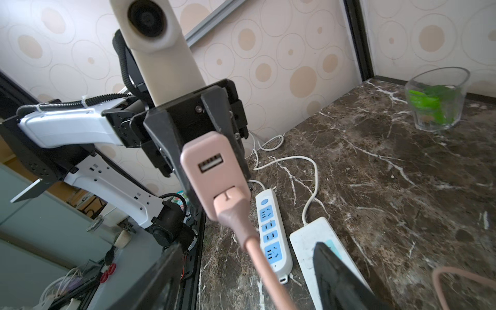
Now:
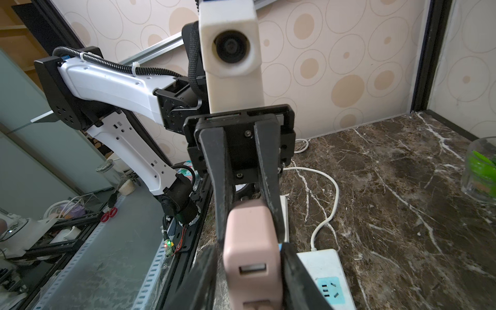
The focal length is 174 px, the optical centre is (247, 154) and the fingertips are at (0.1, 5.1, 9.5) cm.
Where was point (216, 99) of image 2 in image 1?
[154, 86]
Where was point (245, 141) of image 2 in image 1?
[197, 118]
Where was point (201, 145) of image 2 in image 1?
[148, 130]
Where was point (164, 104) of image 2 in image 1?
[114, 121]
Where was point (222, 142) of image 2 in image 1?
[167, 119]
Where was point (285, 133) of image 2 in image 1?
[232, 102]
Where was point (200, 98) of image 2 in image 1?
[146, 104]
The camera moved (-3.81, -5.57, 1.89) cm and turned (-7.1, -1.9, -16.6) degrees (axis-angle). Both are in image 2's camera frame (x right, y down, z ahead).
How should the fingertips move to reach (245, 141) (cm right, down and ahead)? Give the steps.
Match in image 1: (197, 118)
Lens distortion: small
Without the rotation = (197, 118) rotated by (7.1, 1.9, 16.6) degrees = (217, 83)
Parallax in y = 83 − 141 = -58 px
Pixels from centre = 83 − 154 = -71 px
Depth = (focal length × move down − pixels from centre × move ahead) ÷ parallax = (174 × (-5.57) − (-71) × 1.89) ÷ (-58) = (-969.18 − (-134.19)) ÷ (-58) = -834.99 ÷ (-58) = 14.4 cm
Right of the camera ≈ -0.2 cm
Down from the camera ≈ -0.9 cm
From the fingertips = (right, down, depth) − fingertips = (-0.2, -0.9, 14.4) − (0.1, 5.1, 9.5) = (-0.3, -6.0, 4.9) cm
If I closed now, would that point be between the fingertips? no
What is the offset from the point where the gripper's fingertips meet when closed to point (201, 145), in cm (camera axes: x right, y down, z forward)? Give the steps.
Match in image 1: (148, 130)
Lens distortion: small
Without the rotation = (148, 130) rotated by (7.1, 1.9, 16.6) degrees = (166, 81)
Parallax in y = 81 − 145 = -64 px
Pixels from centre = 81 − 154 = -73 px
Depth = (focal length × move down − pixels from centre × move ahead) ÷ parallax = (174 × (-5.57) − (-73) × 1.89) ÷ (-64) = (-969.18 − (-137.97)) ÷ (-64) = -831.21 ÷ (-64) = 13.0 cm
Right of the camera = (x − centre x) × depth ÷ focal length = (201 − 247) × 13.0 ÷ 174 = -3.4 cm
Down from the camera = (y − centre y) × depth ÷ focal length = (145 − 154) × 13.0 ÷ 174 = -0.7 cm
From the fingertips = (right, down, depth) − fingertips = (-3.4, -0.7, 13.0) − (0.1, 5.1, 9.5) = (-3.5, -5.8, 3.5) cm
If I closed now, would that point be between the fingertips? no
